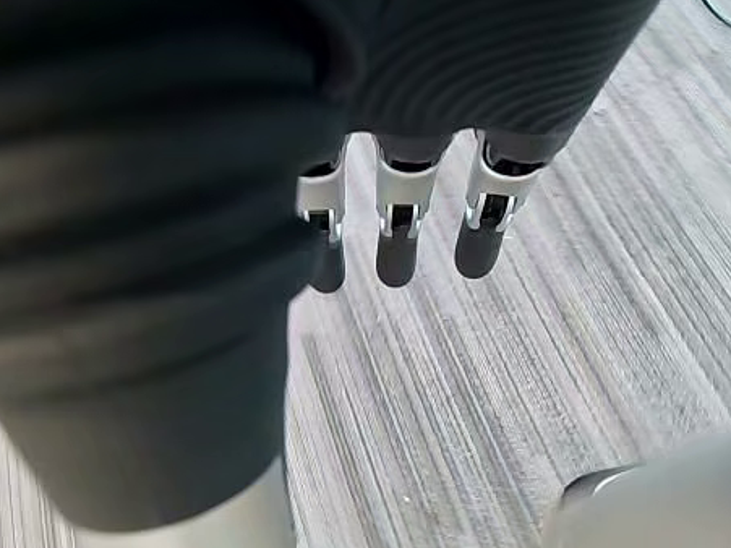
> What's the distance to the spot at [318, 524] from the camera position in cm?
60.4cm
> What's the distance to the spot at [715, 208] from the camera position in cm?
56.4cm
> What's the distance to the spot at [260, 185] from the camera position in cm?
4.9cm
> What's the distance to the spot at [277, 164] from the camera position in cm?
5.0cm
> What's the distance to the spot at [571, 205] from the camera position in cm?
62.5cm
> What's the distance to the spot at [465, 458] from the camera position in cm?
56.6cm
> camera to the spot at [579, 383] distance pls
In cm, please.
55.1cm
